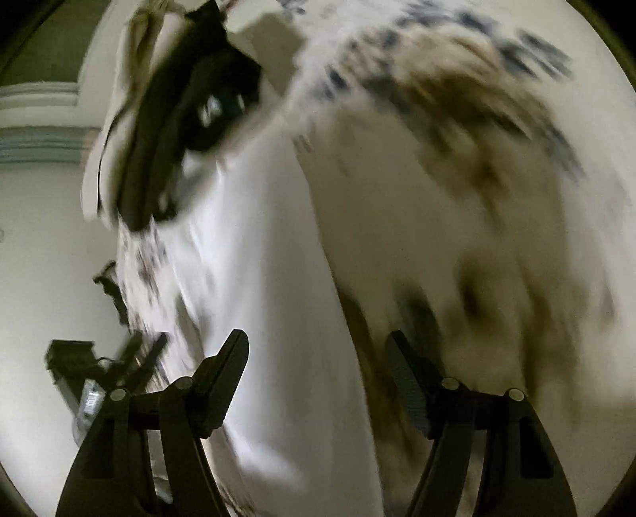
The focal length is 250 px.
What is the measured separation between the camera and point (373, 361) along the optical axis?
0.389ft

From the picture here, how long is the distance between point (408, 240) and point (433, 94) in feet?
0.26

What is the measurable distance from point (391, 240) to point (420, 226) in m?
0.02

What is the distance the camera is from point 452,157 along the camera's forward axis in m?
0.09

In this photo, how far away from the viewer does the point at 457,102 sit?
3.29 inches

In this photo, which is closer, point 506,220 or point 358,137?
point 506,220

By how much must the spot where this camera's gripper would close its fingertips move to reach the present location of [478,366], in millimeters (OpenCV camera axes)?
(72, 6, -43)

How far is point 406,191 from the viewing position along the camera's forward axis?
10.5cm

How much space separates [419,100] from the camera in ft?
0.31

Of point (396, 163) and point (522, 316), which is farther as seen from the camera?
point (396, 163)

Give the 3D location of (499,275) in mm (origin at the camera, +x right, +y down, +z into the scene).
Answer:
(76, 2, 81)

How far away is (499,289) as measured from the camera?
0.266 feet

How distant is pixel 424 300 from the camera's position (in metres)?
0.10

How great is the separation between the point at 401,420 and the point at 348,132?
0.521 ft

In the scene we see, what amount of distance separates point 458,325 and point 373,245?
0.183 feet

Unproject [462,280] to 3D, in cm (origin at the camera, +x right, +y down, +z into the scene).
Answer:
(6.3, 0.4, 9.2)

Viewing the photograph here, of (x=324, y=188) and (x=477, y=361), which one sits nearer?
(x=477, y=361)

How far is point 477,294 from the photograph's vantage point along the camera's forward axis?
3.45 inches

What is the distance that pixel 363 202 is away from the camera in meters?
0.12

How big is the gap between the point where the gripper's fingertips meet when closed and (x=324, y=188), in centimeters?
8.2

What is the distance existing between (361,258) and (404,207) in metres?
0.03

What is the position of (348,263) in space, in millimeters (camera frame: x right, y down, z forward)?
(17, -3, 126)
